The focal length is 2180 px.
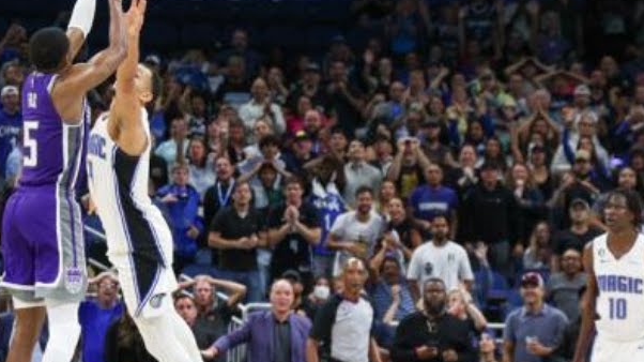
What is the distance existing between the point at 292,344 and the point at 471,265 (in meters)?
3.32

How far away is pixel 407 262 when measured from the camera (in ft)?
69.6

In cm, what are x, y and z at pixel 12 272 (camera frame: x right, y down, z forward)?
(-167, 49, 1174)

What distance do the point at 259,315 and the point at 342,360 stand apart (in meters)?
0.90

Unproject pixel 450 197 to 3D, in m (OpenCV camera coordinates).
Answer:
(1.31, 0.17, 22.14)

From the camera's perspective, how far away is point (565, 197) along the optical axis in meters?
22.1

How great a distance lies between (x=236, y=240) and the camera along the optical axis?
21143 mm

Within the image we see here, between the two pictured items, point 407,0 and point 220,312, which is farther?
point 407,0

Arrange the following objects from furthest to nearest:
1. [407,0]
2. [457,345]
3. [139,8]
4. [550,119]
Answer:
[407,0], [550,119], [457,345], [139,8]

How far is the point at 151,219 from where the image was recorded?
38.1 feet

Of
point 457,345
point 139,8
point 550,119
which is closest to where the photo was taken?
point 139,8

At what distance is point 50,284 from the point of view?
11.6 meters

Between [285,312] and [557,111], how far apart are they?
739 cm

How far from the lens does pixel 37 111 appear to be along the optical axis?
11.5 m

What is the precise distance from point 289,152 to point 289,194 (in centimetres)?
206

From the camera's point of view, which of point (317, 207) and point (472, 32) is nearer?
point (317, 207)

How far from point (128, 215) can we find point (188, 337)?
751 mm

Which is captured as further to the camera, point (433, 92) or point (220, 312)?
point (433, 92)

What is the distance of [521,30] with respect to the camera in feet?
93.8

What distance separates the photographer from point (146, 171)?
11757 mm

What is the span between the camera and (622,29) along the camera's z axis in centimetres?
2870

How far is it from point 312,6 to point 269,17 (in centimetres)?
64

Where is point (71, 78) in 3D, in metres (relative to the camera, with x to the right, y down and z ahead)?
(-1.30, -0.53, 11.26)
